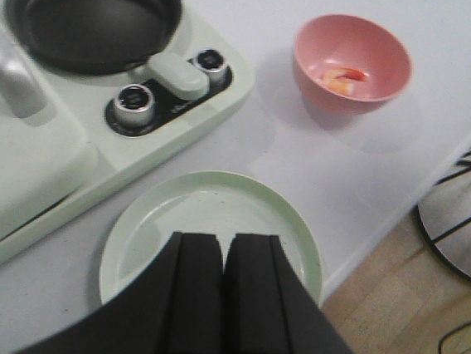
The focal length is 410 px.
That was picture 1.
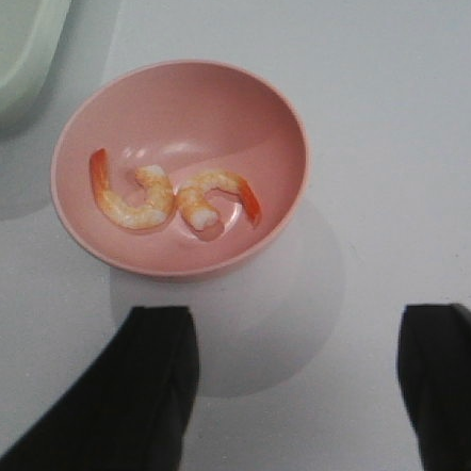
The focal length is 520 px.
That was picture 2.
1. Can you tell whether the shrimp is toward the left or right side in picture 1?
right
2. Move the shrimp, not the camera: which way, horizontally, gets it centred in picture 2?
right
